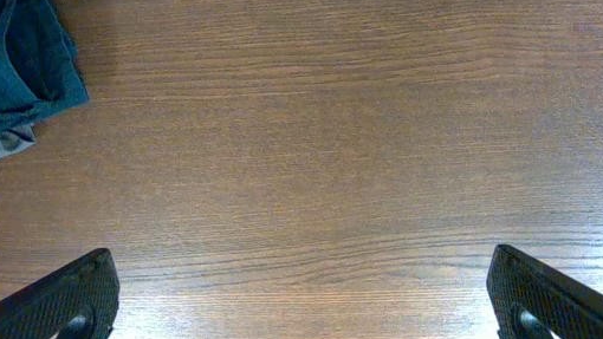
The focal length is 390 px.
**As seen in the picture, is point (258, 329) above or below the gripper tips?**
below

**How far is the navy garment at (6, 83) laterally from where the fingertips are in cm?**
22.6 cm left

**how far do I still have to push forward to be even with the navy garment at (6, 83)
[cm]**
20.3 cm

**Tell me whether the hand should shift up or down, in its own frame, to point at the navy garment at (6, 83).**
down

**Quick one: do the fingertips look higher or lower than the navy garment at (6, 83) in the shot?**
lower

